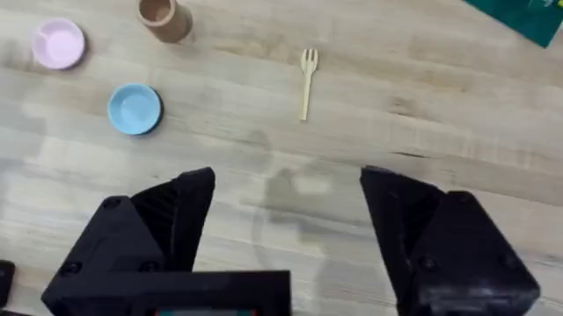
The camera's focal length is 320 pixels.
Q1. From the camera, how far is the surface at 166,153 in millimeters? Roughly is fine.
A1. 492 mm.

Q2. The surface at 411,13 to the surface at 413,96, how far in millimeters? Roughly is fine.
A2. 133 mm.

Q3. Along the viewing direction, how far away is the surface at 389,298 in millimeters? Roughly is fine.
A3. 485 mm.

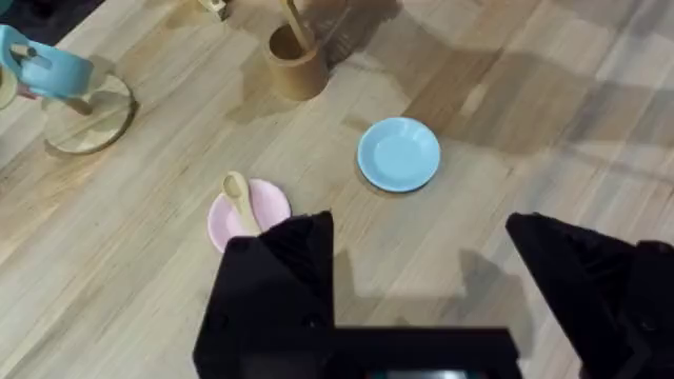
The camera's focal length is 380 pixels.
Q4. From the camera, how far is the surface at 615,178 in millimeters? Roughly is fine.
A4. 356 mm.

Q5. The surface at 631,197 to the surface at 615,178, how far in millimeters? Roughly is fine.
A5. 21 mm.

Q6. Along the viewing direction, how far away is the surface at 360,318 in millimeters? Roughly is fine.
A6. 333 mm.

